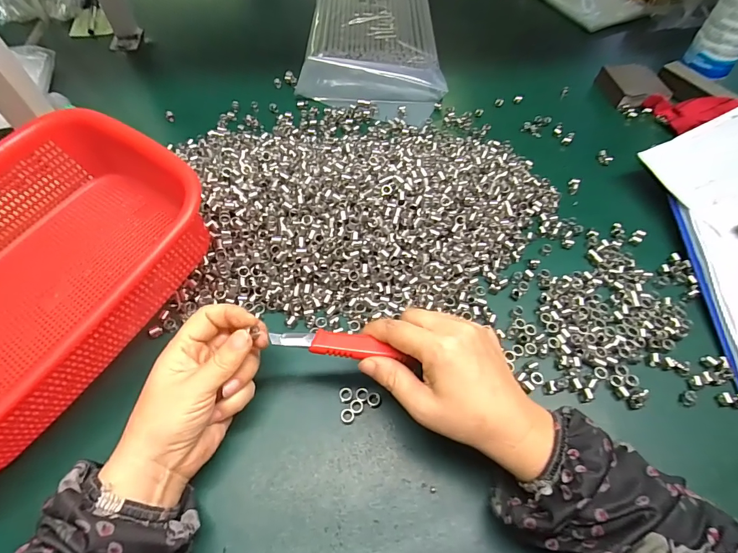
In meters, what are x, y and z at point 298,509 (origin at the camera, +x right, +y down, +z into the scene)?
(-0.050, 0.166, 0.287)

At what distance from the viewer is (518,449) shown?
0.236 m

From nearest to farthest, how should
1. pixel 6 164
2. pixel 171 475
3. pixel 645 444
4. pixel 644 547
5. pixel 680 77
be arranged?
pixel 644 547
pixel 171 475
pixel 645 444
pixel 6 164
pixel 680 77

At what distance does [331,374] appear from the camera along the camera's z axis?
1.114ft

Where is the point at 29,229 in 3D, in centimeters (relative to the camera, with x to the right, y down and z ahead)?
(-32.7, -4.6, 38.3)

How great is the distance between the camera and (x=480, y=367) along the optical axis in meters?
0.245

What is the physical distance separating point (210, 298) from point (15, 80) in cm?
26.7

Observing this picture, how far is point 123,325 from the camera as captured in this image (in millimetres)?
307

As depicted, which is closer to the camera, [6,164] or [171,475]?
[171,475]

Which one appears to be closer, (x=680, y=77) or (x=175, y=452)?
(x=175, y=452)

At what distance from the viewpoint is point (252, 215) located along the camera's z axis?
0.378m

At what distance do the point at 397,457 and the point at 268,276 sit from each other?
191 mm

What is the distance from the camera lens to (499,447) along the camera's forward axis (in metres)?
0.236

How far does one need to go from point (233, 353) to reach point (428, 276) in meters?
0.184

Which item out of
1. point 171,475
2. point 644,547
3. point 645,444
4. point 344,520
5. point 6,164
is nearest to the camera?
point 644,547

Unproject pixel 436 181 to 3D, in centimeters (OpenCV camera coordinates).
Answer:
(7.1, -9.9, 40.1)

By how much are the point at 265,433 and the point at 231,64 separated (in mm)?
643

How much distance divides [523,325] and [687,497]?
0.157 meters

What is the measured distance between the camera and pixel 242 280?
0.367 metres

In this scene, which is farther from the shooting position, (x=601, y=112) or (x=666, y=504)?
(x=601, y=112)

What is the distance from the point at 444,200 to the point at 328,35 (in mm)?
385

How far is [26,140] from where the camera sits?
0.355 meters

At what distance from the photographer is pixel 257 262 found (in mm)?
366
